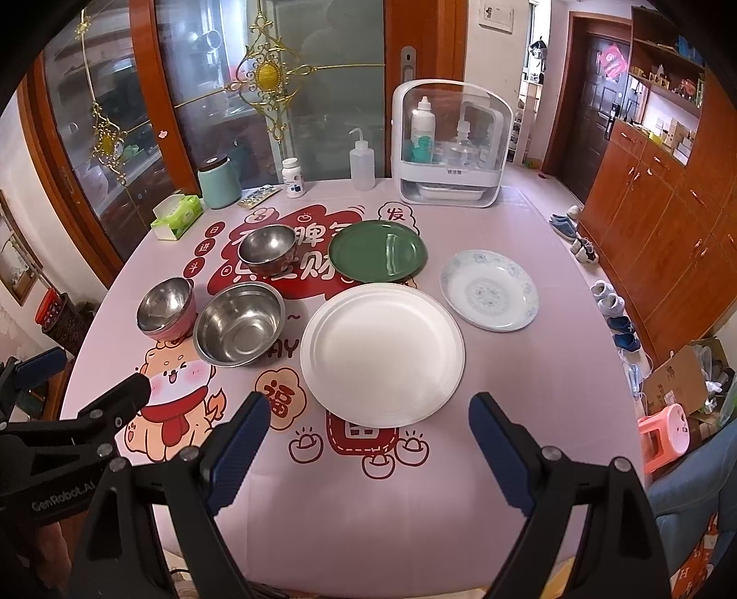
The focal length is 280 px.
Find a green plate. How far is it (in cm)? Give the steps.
Position in the image: (369, 250)
Opposite edges: (328, 252), (426, 250)
Span in pixels = sqrt((426 - 328)^2 + (252 - 250)^2) = 98 px
Physical span ≈ 17.9 cm
Distance from the camera = focal length * physical span / span in pixels = 280 * 17.9 / 98 = 51.1 cm
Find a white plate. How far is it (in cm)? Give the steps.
Position in the image: (382, 354)
Opposite edges: (300, 355), (464, 355)
Span in pixels = 464 - 300 = 164 px
Physical span ≈ 22.8 cm
Distance from the camera = focal length * physical span / span in pixels = 280 * 22.8 / 164 = 38.9 cm
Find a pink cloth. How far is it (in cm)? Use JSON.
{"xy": [339, 510], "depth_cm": 27.2}
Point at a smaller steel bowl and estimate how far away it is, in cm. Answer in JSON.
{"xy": [267, 250], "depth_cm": 49.3}
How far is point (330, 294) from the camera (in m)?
0.47
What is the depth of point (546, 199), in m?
2.09
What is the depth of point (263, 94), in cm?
51.9
